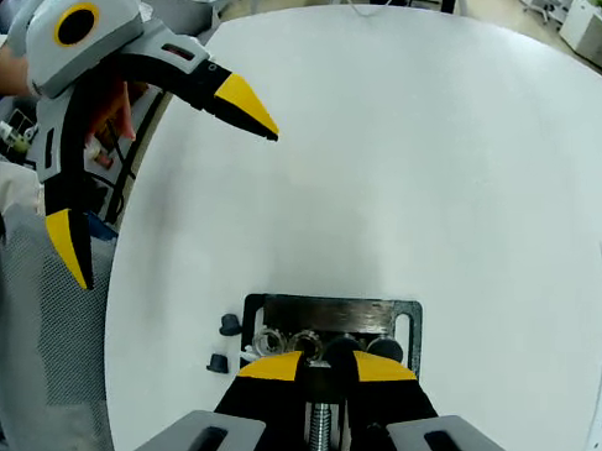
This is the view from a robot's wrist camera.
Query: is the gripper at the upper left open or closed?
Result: it's open, with its fingers spread wide apart.
Query: Next: the dark rubber stopper at column 336, row 351 or the spot at column 166, row 197, which is closer to the camera? Reply in plain English.
Result: The dark rubber stopper at column 336, row 351 is nearer the lens.
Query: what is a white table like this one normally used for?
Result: putting things on and working at
Query: Compute the depth of the spot at column 425, row 26 in camera coordinates. Reply in plain English.
Result: About 30.9 centimetres.
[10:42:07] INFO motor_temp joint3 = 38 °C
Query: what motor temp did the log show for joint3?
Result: 38 °C
Query: Distance between the spot at column 397, row 235 and the dark rubber stopper at column 336, row 351 please
Reply in plain English.
Result: The distance is about 12.2 centimetres.
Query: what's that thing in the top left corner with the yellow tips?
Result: it's a robot gripper with two black and grey fingers.
